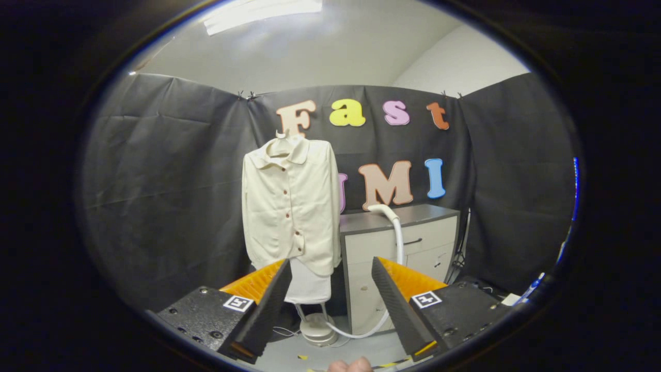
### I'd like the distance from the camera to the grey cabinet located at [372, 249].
61.4 cm

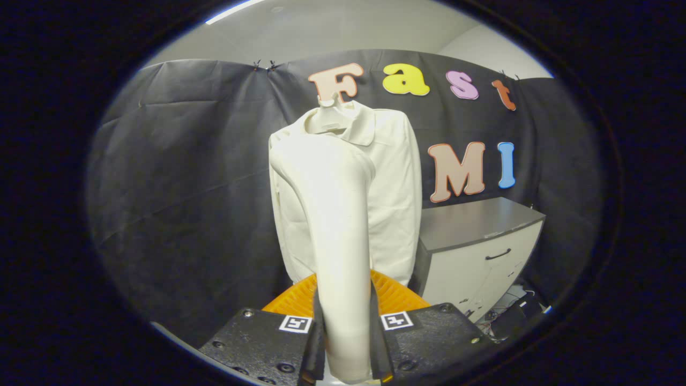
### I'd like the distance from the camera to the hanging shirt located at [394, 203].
41.8 cm

